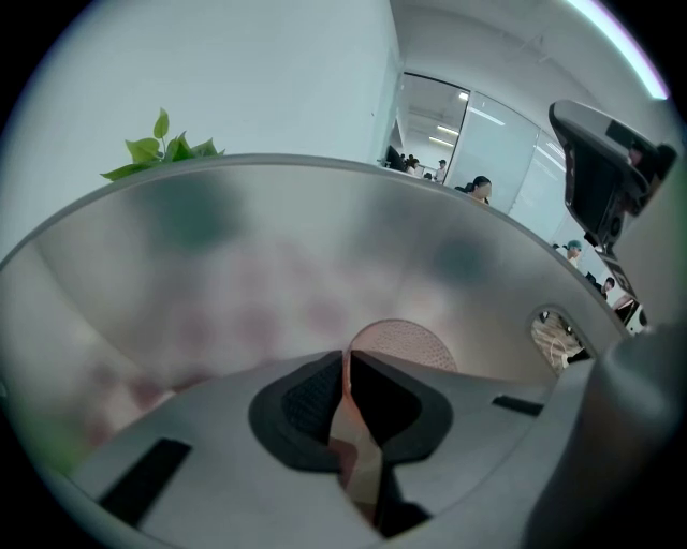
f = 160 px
Order the surface at [447, 180] and the single cup seen at [405, 341] by distance to the camera: which is closest?
single cup seen at [405, 341]
What depth would a depth sensor at the camera report for the surface at [433, 345] in cm? Roughly is fine. Leave out the unit.
13
What's the straight distance from the single cup seen at [405, 341] over to the surface at [272, 146] in cm? Roughly is fine. Leave out the unit.
57
Find the depth of the surface at [388, 341]. (in cm) Roughly is fine. Leave out the unit.
13
What's the depth of the surface at [346, 125] in this frame in cm? Roughly is fine. Leave out the unit.
69
Tell which is farther away: the surface at [472, 149] or the surface at [272, 146].
surface at [472, 149]
The surface at [331, 130] is how far from the surface at [447, 180] in cm? Roughly is fine. Leave out the unit.
193
